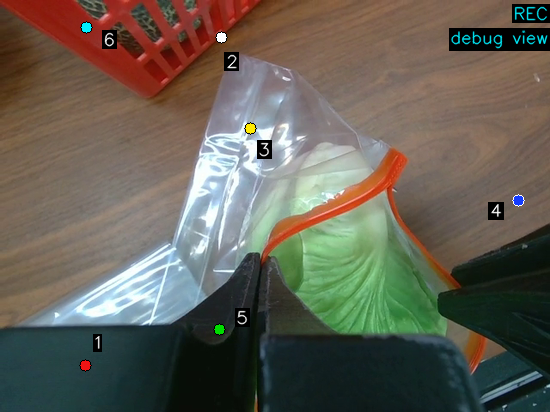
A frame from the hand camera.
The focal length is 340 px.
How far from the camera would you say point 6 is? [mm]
153 millimeters
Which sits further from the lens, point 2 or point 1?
Point 2
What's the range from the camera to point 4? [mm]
285 millimeters
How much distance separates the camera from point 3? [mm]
275 millimeters
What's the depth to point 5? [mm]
73 millimeters
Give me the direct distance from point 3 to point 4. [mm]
237 millimeters
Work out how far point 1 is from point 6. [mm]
173 millimeters
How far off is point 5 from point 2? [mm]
270 millimeters
